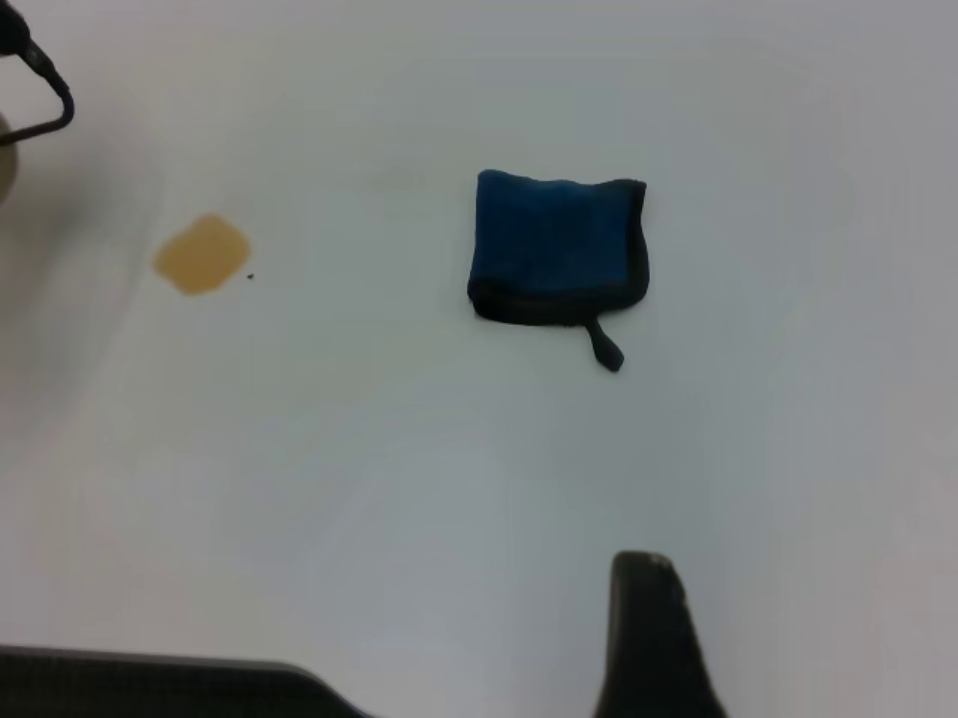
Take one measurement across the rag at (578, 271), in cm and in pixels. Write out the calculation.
Real size ≈ 11.0 cm
Edge pixels: (472, 261), (648, 278)
Size in pixels = sqrt((648 - 472)^2 + (278 - 261)^2) = 177 px
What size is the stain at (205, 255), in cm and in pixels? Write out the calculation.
Real size ≈ 5.8 cm
Edge pixels: (171, 281), (241, 230)
Size in pixels = sqrt((241 - 171)^2 + (281 - 230)^2) = 87 px
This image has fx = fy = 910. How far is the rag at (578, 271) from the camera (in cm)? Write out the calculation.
Distance from the camera = focal length * real size / size in pixels = 910 * 11.0 / 177 = 56.6 cm
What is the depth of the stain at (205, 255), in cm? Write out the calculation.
Distance from the camera = focal length * real size / size in pixels = 910 * 5.8 / 87 = 60.7 cm
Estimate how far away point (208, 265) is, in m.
0.599
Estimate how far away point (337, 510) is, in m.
0.497
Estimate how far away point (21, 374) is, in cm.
55.8
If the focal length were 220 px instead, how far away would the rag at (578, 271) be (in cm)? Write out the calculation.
Distance from the camera = focal length * real size / size in pixels = 220 * 11.0 / 177 = 13.7 cm
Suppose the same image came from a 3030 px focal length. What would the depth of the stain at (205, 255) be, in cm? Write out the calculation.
Distance from the camera = focal length * real size / size in pixels = 3030 * 5.8 / 87 = 202.0 cm
